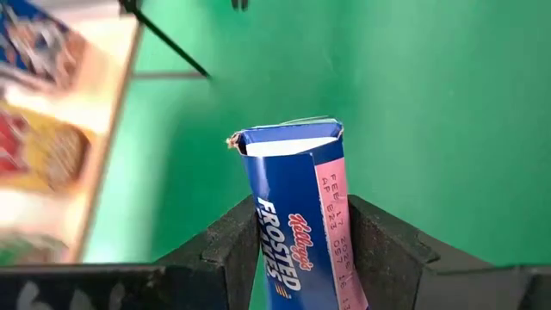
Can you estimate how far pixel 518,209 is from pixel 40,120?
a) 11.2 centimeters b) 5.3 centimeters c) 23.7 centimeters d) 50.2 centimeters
d
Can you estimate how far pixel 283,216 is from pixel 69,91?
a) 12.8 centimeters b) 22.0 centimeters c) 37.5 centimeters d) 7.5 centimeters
c
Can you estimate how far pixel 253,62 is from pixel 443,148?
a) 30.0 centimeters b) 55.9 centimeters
a
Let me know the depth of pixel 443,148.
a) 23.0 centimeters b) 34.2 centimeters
b
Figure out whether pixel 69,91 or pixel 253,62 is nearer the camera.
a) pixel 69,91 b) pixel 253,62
a
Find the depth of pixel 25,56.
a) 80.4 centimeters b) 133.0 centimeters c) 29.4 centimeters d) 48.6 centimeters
c
